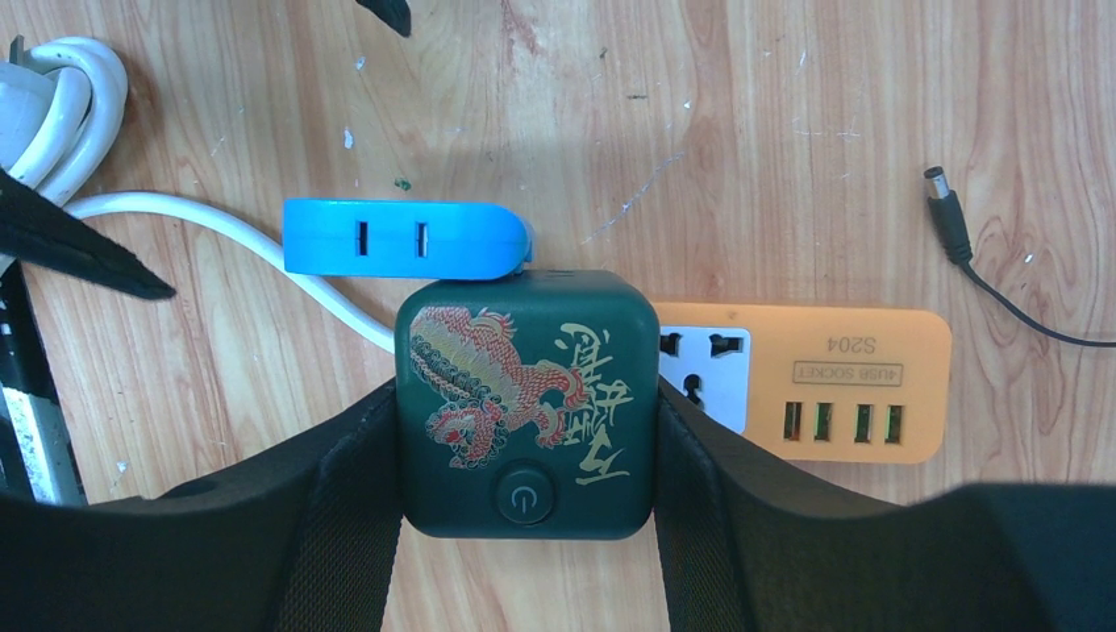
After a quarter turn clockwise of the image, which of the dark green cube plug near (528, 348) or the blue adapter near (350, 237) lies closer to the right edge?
the blue adapter
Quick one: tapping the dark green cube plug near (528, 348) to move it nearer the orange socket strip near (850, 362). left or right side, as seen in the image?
left
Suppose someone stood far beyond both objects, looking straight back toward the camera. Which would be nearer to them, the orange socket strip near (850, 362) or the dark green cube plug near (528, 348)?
the orange socket strip
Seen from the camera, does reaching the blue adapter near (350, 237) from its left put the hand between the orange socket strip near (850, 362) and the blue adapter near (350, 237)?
no
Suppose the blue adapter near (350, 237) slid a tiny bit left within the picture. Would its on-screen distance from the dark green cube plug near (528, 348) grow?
yes
